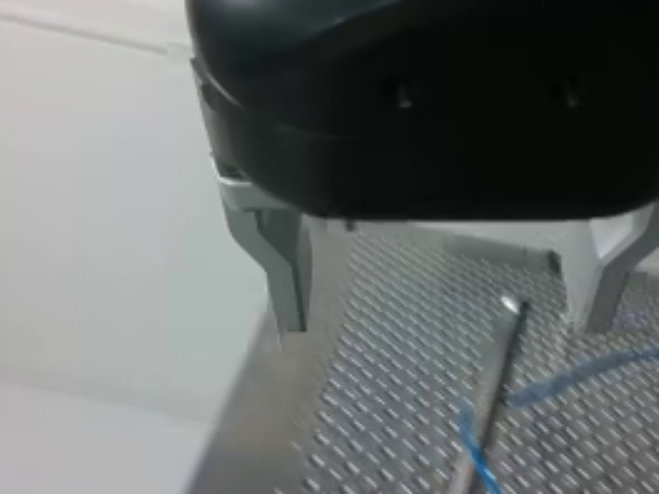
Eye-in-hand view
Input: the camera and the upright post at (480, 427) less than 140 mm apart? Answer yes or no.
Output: No.
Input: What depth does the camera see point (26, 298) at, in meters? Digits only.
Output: 1.459
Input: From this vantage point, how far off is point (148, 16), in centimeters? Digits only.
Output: 130.9
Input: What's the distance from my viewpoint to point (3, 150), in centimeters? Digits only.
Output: 134.0
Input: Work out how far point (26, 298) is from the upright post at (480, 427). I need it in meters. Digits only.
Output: 1.302
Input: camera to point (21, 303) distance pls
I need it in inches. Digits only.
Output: 57.7
